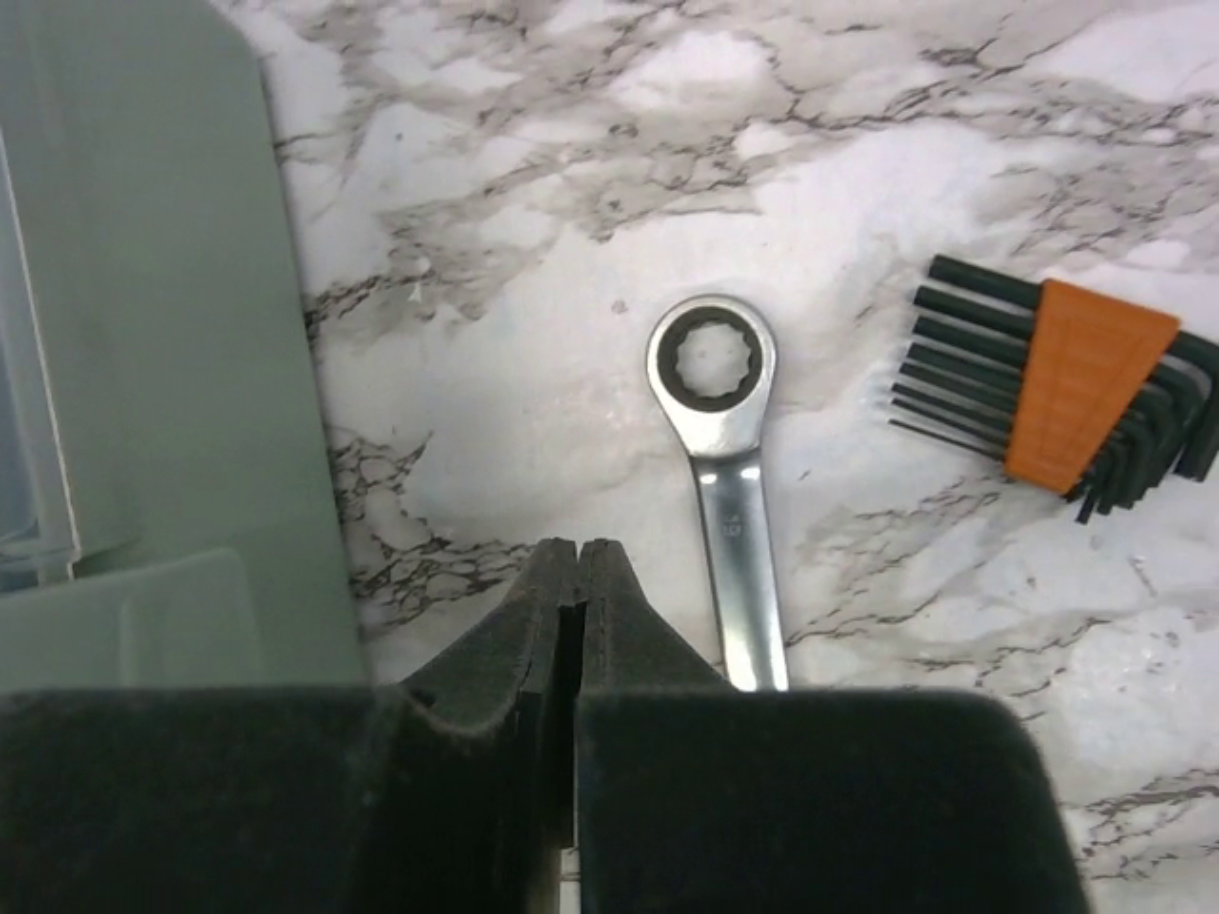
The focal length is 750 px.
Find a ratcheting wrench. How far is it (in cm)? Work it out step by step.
Location: (732, 476)
Edge pixels: (710, 294), (720, 653)
Span in the image = sqrt((720 - 710)^2 + (653 - 294)^2) = 359 px
Actual span: about 10.1 cm
Depth = focal length * actual span / span in the image = 750 * 10.1 / 359 = 21.1 cm
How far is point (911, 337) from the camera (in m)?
0.199
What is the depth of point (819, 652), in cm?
21.2
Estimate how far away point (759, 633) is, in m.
0.209
